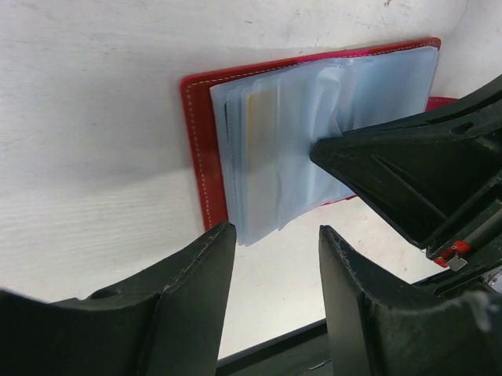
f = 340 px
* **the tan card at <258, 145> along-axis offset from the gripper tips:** 2 inches
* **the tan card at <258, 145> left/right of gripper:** left
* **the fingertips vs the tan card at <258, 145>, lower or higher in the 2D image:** lower
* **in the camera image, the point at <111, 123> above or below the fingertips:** above
